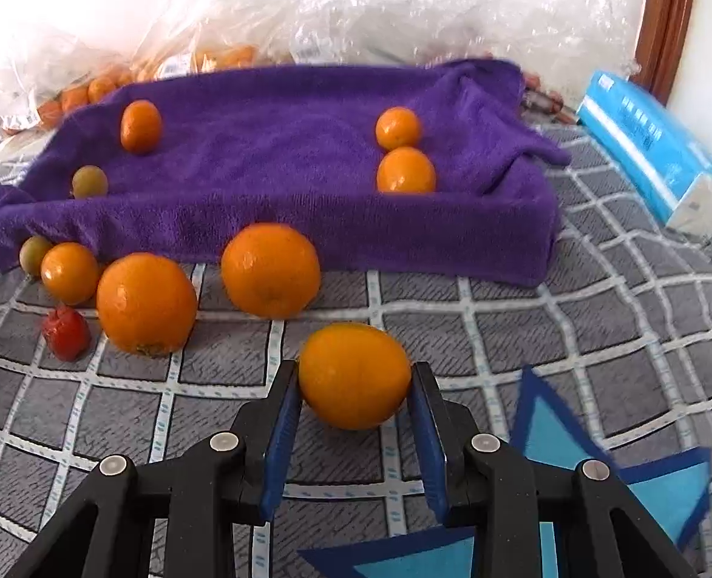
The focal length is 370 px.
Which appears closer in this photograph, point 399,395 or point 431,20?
point 399,395

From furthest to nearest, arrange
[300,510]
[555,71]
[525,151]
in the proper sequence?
[555,71]
[525,151]
[300,510]

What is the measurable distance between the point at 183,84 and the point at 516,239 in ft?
1.016

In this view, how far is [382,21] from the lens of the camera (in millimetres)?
280

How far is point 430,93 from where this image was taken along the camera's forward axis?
10.91 inches

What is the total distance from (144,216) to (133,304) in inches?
2.29

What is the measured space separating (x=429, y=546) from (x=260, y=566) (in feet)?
0.170

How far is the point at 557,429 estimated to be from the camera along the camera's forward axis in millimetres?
122

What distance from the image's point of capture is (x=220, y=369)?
0.140m

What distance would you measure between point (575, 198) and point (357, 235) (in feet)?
0.547

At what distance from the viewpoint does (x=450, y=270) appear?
0.169 meters

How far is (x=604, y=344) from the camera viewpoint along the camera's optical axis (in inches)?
5.49

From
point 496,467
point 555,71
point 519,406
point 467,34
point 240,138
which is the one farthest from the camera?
point 555,71

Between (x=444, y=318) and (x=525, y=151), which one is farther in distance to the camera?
(x=525, y=151)

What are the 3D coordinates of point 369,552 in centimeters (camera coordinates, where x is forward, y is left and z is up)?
(9.3, -0.4, -8.0)

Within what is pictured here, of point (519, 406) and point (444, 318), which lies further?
point (444, 318)

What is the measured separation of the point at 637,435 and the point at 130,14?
0.649m

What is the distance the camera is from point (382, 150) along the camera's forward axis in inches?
9.16

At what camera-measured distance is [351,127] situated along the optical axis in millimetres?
250

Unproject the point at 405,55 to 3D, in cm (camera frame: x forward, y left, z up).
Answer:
(30.9, -4.8, 22.5)

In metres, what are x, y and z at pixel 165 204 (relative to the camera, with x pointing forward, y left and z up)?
(0.154, 0.088, 0.039)

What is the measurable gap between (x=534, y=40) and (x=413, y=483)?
0.447m

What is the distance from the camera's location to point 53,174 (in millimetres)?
194
